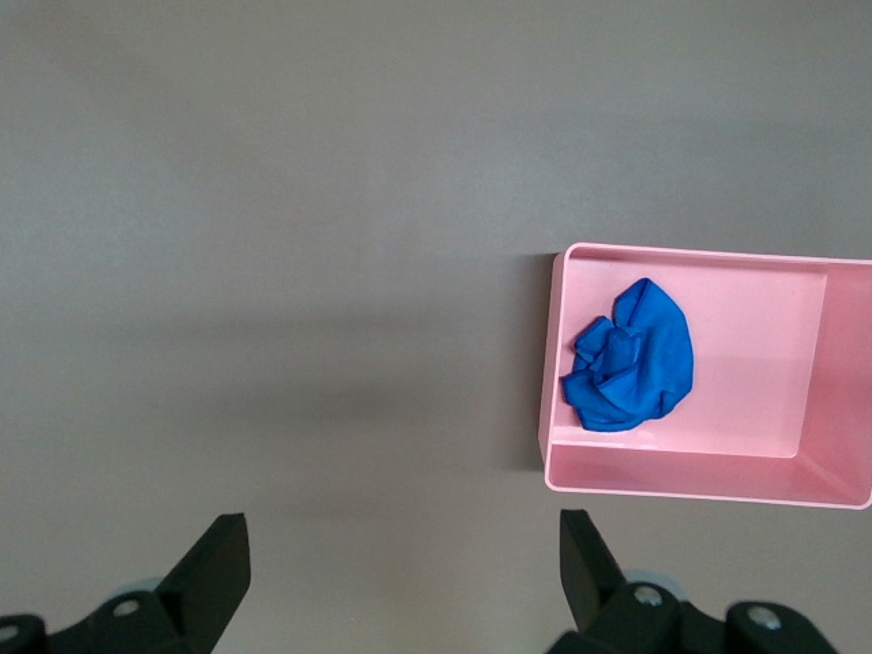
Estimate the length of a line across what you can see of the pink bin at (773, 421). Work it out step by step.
Real span ~ 25.6 cm
Edge pixels: (703, 498), (718, 253)
Span in pixels = sqrt((718 - 703)**2 + (498 - 253)**2) = 245 px
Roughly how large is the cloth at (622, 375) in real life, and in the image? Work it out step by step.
Real span ~ 16.2 cm
Edge pixels: (579, 419), (683, 315)
Span in pixels = sqrt((683 - 579)**2 + (419 - 315)**2) = 147 px
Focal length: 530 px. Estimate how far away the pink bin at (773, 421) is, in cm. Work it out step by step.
Distance from the camera = focal length * real span / span in pixels = 530 * 25.6 / 245 = 55.4 cm
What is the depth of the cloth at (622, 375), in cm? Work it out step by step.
Distance from the camera = focal length * real span / span in pixels = 530 * 16.2 / 147 = 58.4 cm
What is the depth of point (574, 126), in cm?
56.6
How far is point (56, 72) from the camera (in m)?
0.573
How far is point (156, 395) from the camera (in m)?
0.625
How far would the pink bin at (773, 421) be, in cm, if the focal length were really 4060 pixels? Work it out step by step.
Distance from the camera = focal length * real span / span in pixels = 4060 * 25.6 / 245 = 424.2 cm
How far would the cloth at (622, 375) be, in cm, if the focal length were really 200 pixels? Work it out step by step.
Distance from the camera = focal length * real span / span in pixels = 200 * 16.2 / 147 = 22.0 cm
